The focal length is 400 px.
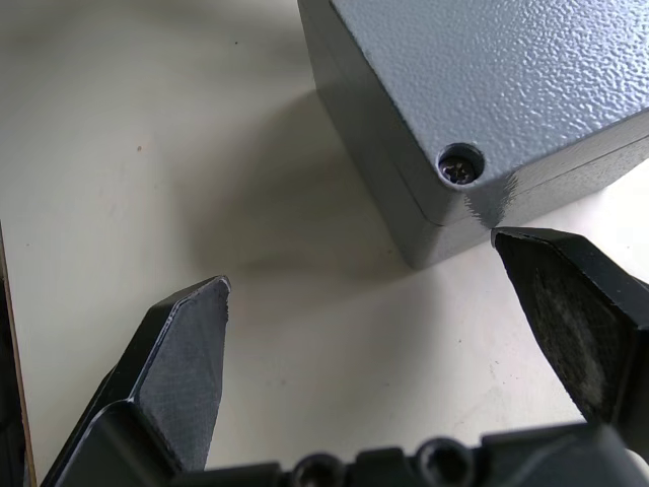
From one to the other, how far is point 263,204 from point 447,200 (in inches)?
2.78

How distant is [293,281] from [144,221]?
0.055 meters

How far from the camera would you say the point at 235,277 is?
12.0 centimetres

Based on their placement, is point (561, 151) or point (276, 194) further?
point (276, 194)

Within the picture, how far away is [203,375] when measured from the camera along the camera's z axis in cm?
8.2

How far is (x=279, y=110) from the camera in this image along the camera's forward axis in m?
0.142

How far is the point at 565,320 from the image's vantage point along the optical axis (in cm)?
7.4

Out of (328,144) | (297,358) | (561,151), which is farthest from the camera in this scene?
(328,144)

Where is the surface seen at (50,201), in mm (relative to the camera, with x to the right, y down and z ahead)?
(-94, -13, 135)

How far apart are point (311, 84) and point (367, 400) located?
10.8cm

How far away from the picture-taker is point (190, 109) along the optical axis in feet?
0.473

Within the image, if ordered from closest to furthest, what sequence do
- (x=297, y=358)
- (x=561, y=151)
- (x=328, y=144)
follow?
(x=561, y=151) < (x=297, y=358) < (x=328, y=144)

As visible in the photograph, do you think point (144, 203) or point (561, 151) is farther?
point (144, 203)

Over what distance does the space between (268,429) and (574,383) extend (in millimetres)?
73

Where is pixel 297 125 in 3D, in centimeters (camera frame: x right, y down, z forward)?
(-0.9, -4.0, 13.9)

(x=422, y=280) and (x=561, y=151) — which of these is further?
(x=422, y=280)

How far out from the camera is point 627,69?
0.074 m

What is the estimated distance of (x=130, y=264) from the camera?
126 mm

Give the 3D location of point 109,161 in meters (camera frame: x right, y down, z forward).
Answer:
(-0.076, -0.028, 0.139)

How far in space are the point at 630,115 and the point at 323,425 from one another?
0.317 feet

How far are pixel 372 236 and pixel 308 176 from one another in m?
0.030

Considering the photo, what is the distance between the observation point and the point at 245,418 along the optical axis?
10.5 cm

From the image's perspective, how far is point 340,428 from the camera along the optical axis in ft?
0.342
